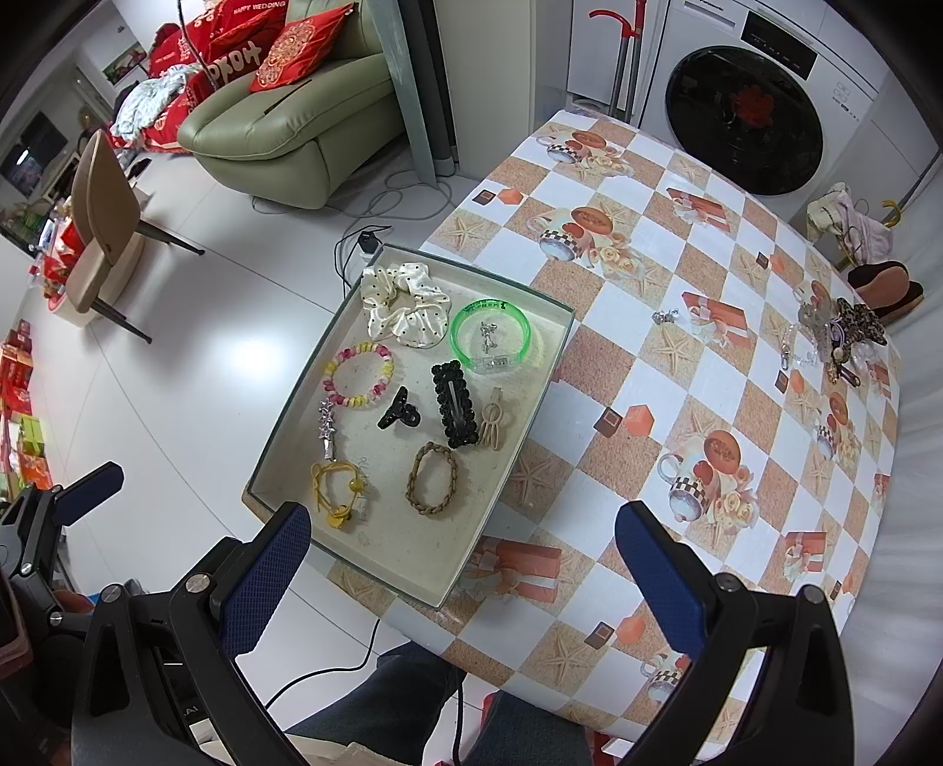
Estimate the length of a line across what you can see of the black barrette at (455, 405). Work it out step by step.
Actual span ≈ 8.0 cm
Endpoints: (445, 363), (465, 445)
Span in the image = √((465 - 445)² + (445 - 363)²) = 84 px
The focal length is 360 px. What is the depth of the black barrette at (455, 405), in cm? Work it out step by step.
Distance from the camera = focal length · actual span / span in the image = 360 · 8.0 / 84 = 34.3 cm
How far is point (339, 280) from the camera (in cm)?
105.1
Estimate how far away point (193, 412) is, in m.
1.00
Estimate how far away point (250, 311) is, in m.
1.07
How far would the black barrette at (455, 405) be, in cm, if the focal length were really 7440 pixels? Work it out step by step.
Distance from the camera = focal length · actual span / span in the image = 7440 · 8.0 / 84 = 708.6 cm
